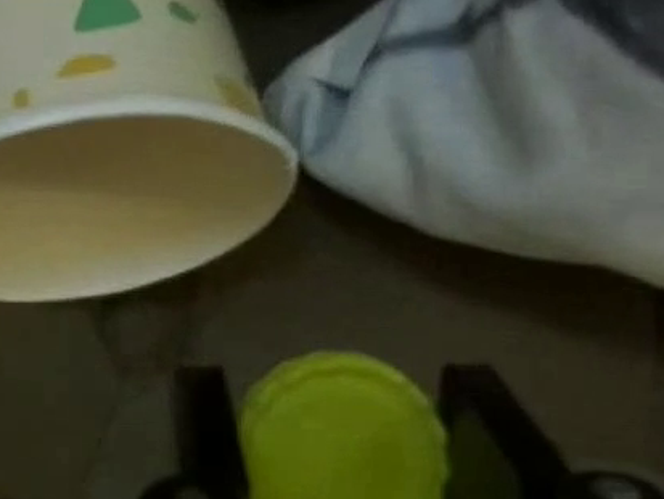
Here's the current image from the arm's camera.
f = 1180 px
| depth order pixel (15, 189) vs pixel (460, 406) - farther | pixel (15, 189) |
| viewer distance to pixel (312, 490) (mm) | 167 |
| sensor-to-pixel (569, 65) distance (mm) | 238 |
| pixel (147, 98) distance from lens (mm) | 217 |
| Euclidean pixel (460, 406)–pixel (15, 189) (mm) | 144 |
